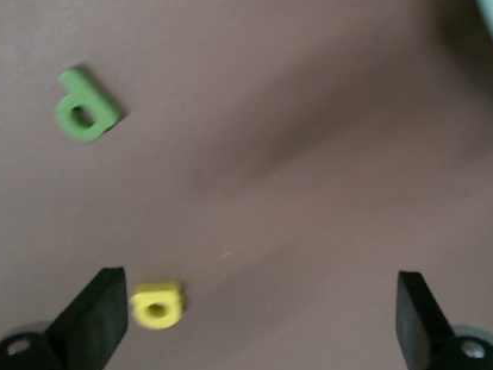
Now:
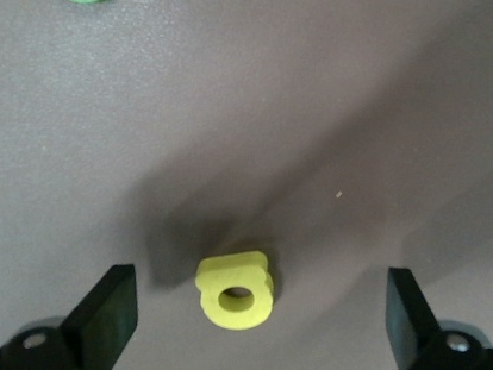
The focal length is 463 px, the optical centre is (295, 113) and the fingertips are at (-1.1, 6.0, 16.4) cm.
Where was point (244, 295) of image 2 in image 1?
[163, 308]
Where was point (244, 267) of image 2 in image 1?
[165, 291]
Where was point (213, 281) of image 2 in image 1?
[144, 299]
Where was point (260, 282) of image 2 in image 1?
[173, 302]
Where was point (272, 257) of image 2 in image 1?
[183, 286]
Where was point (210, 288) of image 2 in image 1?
[141, 303]
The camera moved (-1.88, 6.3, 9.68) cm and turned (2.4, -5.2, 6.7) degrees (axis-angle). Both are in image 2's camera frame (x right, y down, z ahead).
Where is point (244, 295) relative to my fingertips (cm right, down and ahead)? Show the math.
Match in image 1: (163, 308)
Lens distortion: small
Corrected for the turn = (163, 308) rotated by (-2.4, 5.2, -6.7) degrees = (230, 339)
Disparity in y = 339 - 295 = 44 px
Pixels from centre = 339 - 113 = 226 px
Depth = (focal length * move down - pixels from centre * move ahead) / disparity = (463 * 6.3 - 226 * 9.68) / 44 = (2916.9 - 2187.68) / 44 = 729.22 / 44 = 16.6 cm
Right of the camera = (x - centre x) * depth / focal length = (244 - 295) * 16.6 / 463 = -1.8 cm
Down from the camera = (y - centre y) * depth / focal length = (295 - 113) * 16.6 / 463 = 6.5 cm
Offset = (right, down, depth) - fingertips = (-1.8, 6.5, 16.6) - (-1.1, 6.0, 16.4) = (-0.7, 0.5, 0.2) cm
Between the fingers? yes
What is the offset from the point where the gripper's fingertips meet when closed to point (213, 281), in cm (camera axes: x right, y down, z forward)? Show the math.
Match in image 1: (144, 299)
Lens distortion: small
Corrected for the turn = (144, 299) rotated by (-2.4, 5.2, -6.7) degrees = (210, 331)
Disparity in y = 331 - 281 = 50 px
Pixels from centre = 331 - 113 = 218 px
Depth = (focal length * move down - pixels from centre * move ahead) / disparity = (463 * 6.3 - 218 * 9.68) / 50 = (2916.9 - 2110.24) / 50 = 806.66 / 50 = 16.1 cm
Right of the camera = (x - centre x) * depth / focal length = (213 - 295) * 16.1 / 463 = -2.9 cm
Down from the camera = (y - centre y) * depth / focal length = (281 - 113) * 16.1 / 463 = 5.8 cm
Offset = (right, down, depth) - fingertips = (-2.9, 5.8, 16.1) - (-1.1, 6.0, 16.4) = (-1.8, -0.2, -0.3) cm
Between the fingers? yes
